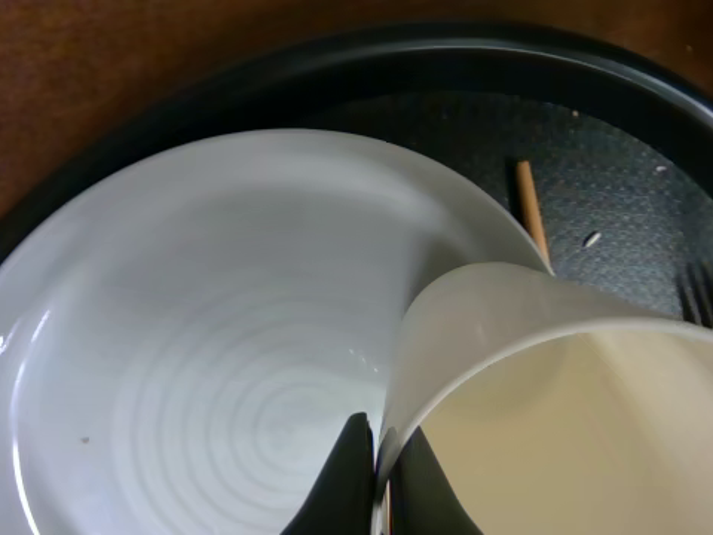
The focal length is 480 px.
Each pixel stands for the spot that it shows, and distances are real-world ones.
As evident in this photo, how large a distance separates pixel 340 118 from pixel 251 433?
0.341 feet

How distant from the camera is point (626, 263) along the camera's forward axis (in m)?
0.174

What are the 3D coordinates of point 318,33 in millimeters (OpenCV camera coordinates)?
(-11, -72, 149)

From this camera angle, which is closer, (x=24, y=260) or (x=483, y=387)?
(x=24, y=260)

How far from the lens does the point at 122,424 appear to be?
0.151 meters

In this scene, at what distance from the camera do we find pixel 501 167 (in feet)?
0.524

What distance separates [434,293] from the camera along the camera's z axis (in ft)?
0.485

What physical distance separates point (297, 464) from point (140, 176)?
10.3cm

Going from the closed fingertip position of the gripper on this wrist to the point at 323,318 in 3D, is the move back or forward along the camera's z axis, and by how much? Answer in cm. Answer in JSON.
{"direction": "forward", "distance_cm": 6.2}

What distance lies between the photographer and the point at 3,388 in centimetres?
13.6

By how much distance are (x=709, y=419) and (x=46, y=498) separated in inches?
7.26

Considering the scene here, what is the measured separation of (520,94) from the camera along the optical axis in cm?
15.6

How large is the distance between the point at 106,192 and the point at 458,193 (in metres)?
0.098

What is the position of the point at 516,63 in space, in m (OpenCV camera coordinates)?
(0.048, -0.062, 0.142)

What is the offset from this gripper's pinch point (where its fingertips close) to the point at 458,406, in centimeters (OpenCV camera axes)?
(2.7, 1.0, 5.5)

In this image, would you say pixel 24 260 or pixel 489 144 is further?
pixel 489 144

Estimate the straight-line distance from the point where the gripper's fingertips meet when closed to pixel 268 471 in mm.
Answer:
83

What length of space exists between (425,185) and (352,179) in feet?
0.073

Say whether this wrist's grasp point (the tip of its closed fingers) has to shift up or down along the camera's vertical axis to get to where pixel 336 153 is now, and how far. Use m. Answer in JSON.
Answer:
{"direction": "up", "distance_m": 0.066}

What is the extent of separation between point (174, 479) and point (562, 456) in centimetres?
12.0

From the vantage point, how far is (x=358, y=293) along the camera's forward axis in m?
0.157

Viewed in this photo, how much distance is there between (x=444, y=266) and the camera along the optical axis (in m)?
0.161

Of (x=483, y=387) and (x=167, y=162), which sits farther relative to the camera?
(x=483, y=387)

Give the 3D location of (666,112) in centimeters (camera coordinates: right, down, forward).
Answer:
(10.4, -5.2, 15.4)

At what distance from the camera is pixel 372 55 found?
0.133m
